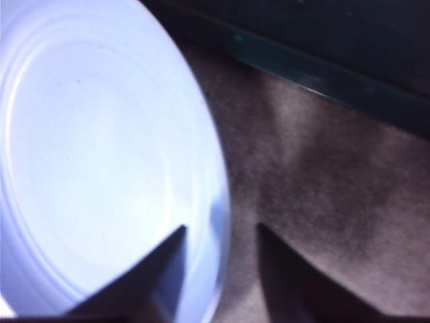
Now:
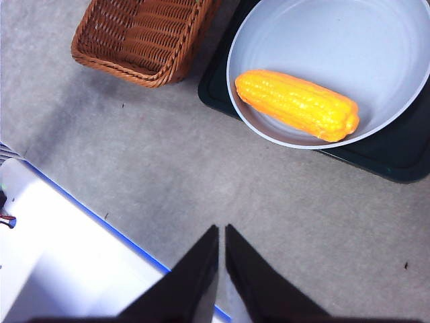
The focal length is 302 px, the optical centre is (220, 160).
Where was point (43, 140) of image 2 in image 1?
out of view
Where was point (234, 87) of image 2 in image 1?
out of view
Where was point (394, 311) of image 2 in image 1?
out of view
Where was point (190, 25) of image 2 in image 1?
out of view
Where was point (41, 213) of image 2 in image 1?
out of view
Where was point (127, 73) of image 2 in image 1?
out of view
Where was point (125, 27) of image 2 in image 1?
out of view
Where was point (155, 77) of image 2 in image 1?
out of view
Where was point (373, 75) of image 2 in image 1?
out of view
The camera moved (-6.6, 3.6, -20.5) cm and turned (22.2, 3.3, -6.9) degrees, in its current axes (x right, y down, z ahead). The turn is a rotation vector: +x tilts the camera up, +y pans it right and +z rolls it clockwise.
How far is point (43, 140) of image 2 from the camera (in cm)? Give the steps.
In image 1: out of view, so can't triangulate
Depth ≈ 50.1 cm
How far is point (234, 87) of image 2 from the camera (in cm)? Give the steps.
In image 1: out of view, so can't triangulate
Depth ≈ 33.6 cm
